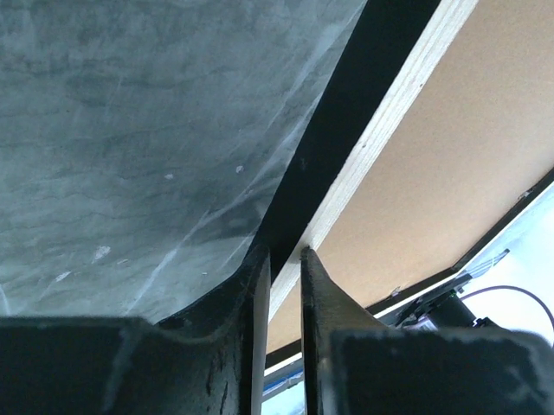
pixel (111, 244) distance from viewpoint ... 116 millimetres
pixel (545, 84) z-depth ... 182 millimetres
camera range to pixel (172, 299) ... 161 millimetres
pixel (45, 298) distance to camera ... 119 millimetres
